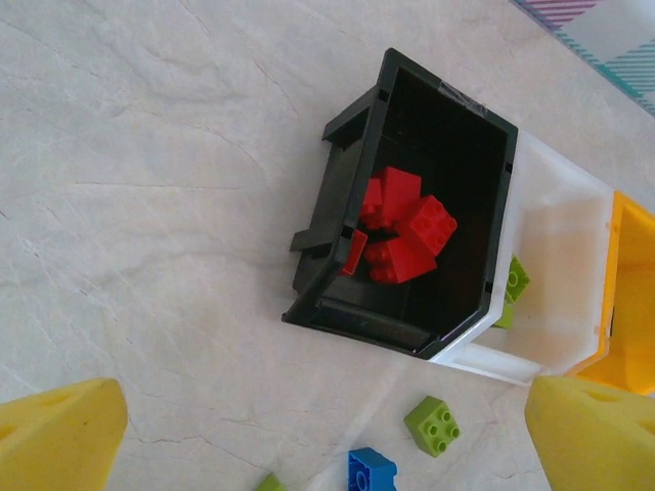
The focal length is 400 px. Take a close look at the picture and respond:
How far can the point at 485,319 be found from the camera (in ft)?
0.88

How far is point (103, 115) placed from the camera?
0.25m

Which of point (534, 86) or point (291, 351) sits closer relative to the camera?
point (291, 351)

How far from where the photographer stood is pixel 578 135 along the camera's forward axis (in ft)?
1.50

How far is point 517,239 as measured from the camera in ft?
1.29

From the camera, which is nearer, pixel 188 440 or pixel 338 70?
pixel 188 440

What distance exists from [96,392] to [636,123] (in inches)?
25.66

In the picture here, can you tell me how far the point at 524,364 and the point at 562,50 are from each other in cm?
36.6

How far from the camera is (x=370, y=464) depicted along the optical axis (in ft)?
0.91

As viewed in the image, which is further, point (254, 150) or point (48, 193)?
point (254, 150)

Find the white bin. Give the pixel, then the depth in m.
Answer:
(573, 266), 0.340 m

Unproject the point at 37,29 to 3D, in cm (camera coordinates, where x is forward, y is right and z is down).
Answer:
(23.6, -16.9, -12.9)

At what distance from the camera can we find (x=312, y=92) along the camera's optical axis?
31.2 centimetres

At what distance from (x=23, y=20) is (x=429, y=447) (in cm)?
39.3

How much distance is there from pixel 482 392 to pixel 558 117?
1.020 feet

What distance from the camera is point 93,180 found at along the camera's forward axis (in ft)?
0.79

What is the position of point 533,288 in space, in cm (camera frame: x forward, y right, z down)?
(36.6, 19.4, 3.9)

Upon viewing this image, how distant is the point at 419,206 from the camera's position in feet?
0.94

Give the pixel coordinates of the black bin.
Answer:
[343,174]
